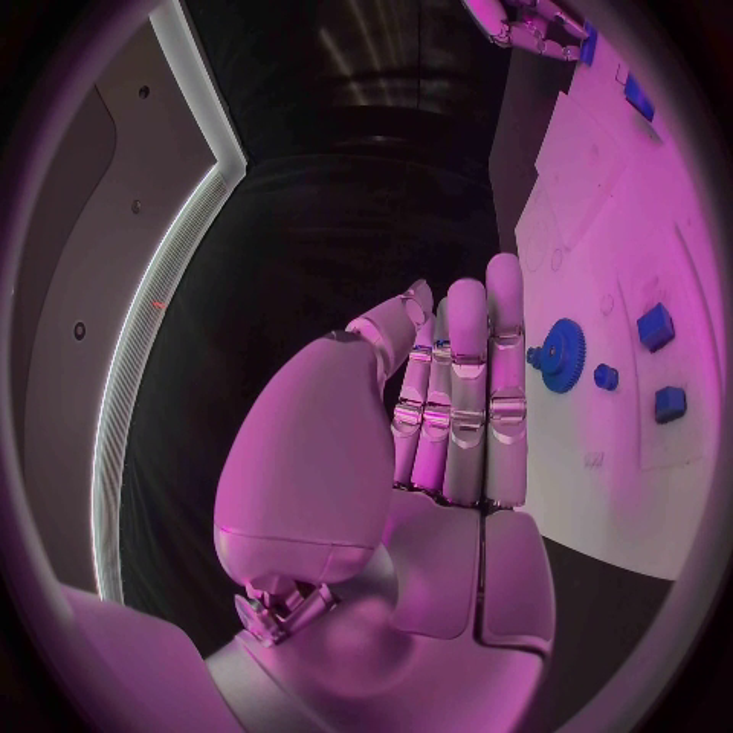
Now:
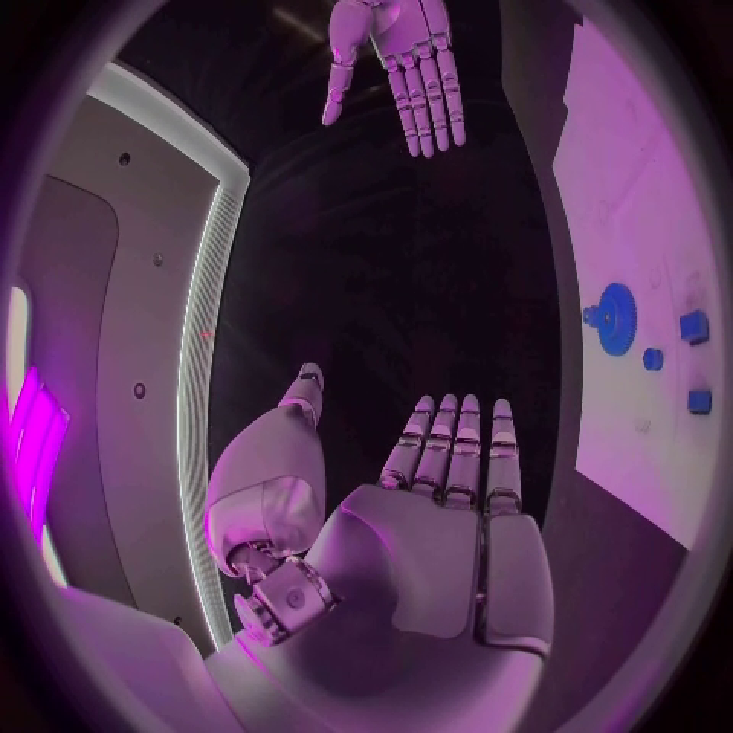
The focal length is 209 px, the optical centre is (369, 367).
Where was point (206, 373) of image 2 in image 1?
[147, 346]
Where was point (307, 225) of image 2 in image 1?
[283, 236]
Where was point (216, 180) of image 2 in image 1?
[213, 159]
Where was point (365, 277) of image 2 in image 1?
[324, 302]
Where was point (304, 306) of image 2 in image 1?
[259, 311]
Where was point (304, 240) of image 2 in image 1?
[276, 249]
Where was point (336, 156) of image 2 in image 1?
[328, 184]
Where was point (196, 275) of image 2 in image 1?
[166, 241]
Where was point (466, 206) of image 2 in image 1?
[435, 266]
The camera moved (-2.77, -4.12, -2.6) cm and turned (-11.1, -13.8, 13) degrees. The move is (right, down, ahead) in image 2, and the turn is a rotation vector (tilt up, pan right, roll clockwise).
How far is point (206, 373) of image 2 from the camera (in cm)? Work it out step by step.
In image 1: (147, 346)
Lens distortion: too large to triangulate
Depth ~ 108.4 cm
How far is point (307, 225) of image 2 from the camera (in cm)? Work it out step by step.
In image 1: (283, 236)
Lens distortion: too large to triangulate
Depth ~ 85.4 cm
